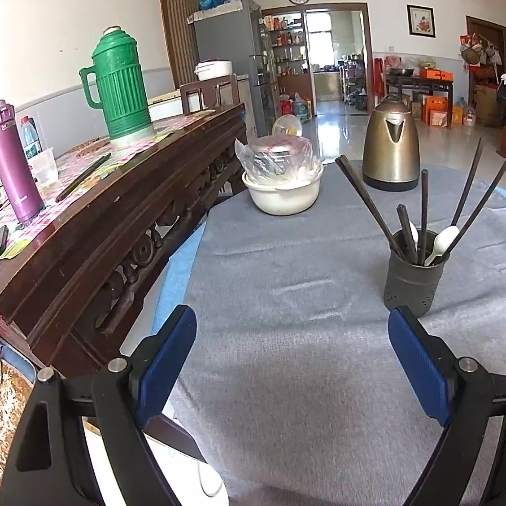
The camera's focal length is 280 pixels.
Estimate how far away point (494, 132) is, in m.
3.30
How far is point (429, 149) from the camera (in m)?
2.66
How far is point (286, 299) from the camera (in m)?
0.40
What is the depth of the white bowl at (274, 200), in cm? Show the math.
Real size: about 14.8 cm
Opposite edges: (250, 194), (319, 190)
Size in the image = sqrt((319 - 250)^2 + (194 - 190)^2) = 69 px
Depth = focal length * real size / size in the image = 280 * 14.8 / 69 = 60.1 cm
